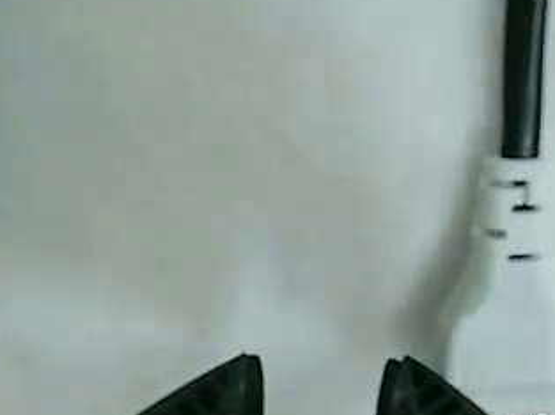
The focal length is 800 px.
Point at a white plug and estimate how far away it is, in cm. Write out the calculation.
Position in the image: (506, 357)
Opposite edges: (449, 318), (554, 301)
Apparent size = √((554 − 449)² + (318 − 301)²) = 106 px
Actual size ≈ 1.6 cm
Distance = focal length × actual size / apparent size = 800 × 1.6 / 106 = 12.1 cm
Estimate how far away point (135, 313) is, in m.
0.128
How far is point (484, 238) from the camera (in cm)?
11.9
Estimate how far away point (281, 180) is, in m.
0.116
